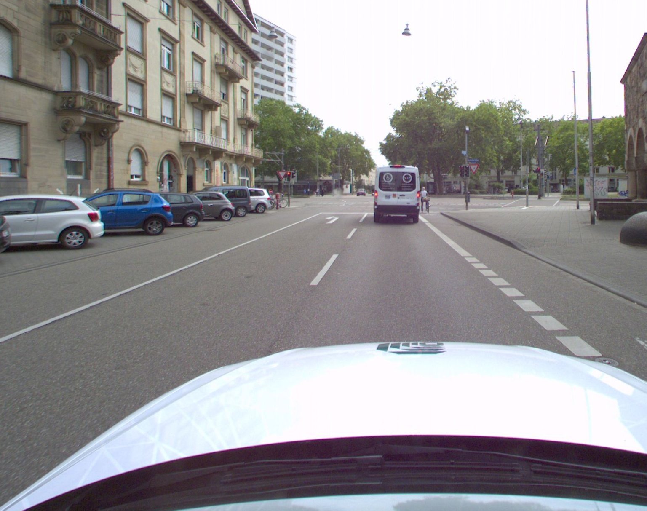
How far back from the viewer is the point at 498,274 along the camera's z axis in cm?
683

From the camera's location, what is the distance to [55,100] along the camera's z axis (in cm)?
1941

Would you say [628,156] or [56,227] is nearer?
[56,227]

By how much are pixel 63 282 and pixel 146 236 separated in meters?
7.94

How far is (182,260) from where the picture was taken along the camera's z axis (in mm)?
10284

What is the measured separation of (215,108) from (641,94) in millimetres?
31452

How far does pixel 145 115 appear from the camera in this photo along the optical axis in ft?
84.9

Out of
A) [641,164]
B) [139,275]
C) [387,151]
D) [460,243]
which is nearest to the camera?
[139,275]

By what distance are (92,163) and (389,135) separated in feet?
194

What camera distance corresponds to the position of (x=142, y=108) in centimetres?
2572

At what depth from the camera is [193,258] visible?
1044cm

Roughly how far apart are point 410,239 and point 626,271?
635 cm

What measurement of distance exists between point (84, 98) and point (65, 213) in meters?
9.62

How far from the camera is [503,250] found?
9.54m

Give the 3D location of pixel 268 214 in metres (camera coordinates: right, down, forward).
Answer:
(-3.30, -2.79, 27.81)

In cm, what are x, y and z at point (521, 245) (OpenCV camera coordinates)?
(512, -21, 985)

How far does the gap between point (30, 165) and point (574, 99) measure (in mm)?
25920

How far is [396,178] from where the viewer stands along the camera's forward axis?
17.0 metres

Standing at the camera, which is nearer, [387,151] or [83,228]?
[83,228]

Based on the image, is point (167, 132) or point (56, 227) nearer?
point (56, 227)

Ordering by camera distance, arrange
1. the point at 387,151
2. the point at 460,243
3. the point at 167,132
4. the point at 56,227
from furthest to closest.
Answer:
the point at 387,151 > the point at 167,132 > the point at 56,227 > the point at 460,243

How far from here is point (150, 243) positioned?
14.6 meters

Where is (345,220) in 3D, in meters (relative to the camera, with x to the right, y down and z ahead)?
(1.23, -1.77, 20.37)
